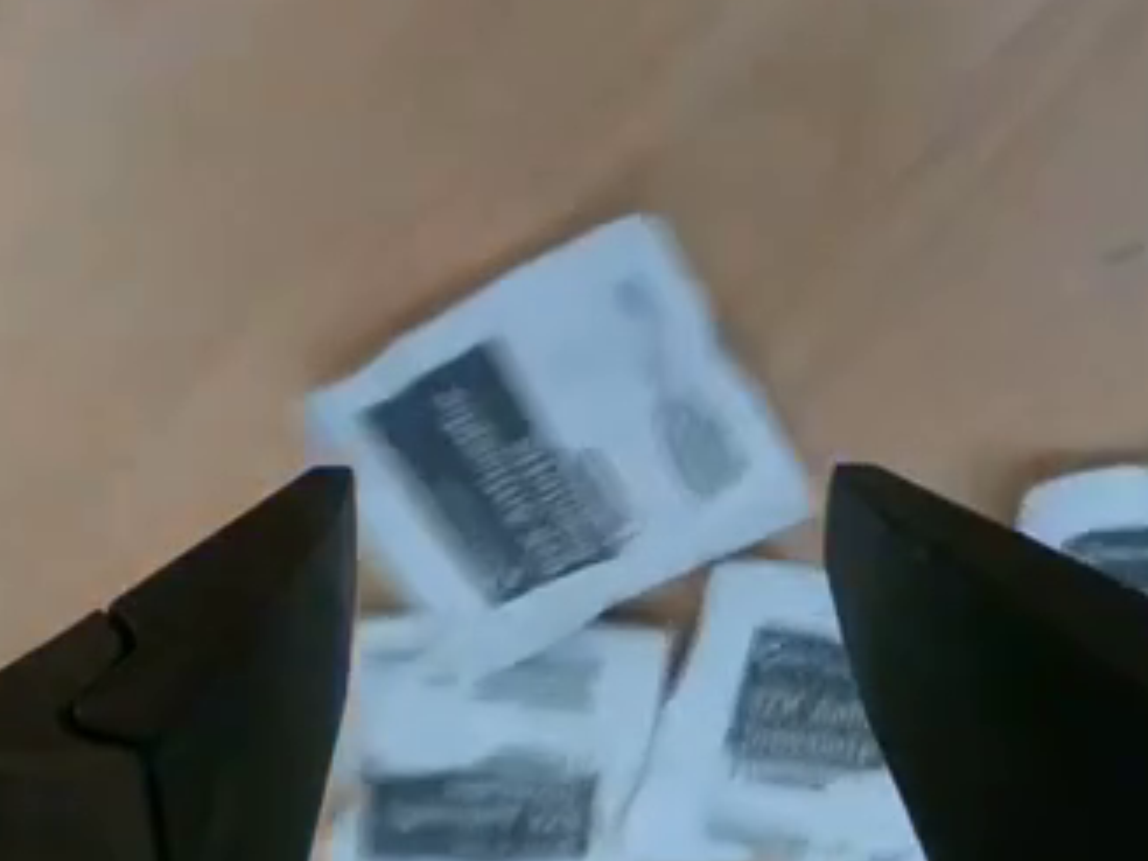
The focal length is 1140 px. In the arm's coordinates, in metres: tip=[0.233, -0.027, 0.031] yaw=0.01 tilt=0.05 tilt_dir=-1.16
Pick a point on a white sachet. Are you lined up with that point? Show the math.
White sachet: at (554, 432)
Where the gripper would land: (559, 355)
Offset right in the image: about -0.001 m
Offset up in the image: about -0.010 m
Image right, in the arm's axes = (cos(yaw), sin(yaw)) = (cos(0.01), sin(0.01)) = (1.000, 0.010)
Image up, in the arm's axes = (-sin(yaw), cos(yaw)) = (-0.010, 1.000)
Move = offset right * image right + offset up * image up = -0.001 * (1.000, 0.010) + (-0.010) * (-0.010, 1.000) = (-0.001, -0.010) m
Goal = tip + move = (0.233, -0.027) + (-0.001, -0.010) = (0.232, -0.037) m
Distance to move = sqrt((-0.001)^2 + (-0.010)^2) = 0.010 m
Lined up (within 0.02 m)? 0.010 < 0.02, so yes
